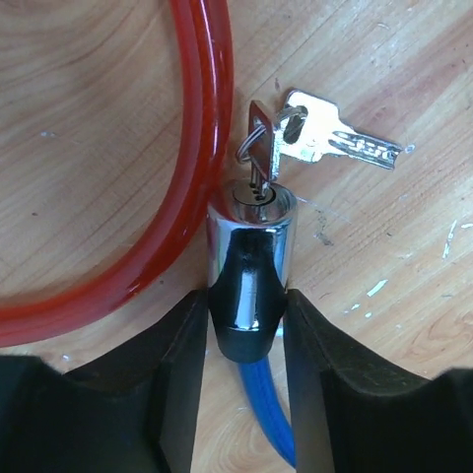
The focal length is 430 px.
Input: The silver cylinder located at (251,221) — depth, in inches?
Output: Approximately 4.6 inches.
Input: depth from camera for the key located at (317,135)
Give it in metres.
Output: Approximately 0.123 metres.
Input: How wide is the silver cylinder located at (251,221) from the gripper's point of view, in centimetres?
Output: Approximately 2.4 centimetres.
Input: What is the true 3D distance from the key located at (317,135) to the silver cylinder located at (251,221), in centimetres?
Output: Approximately 3.3 centimetres.
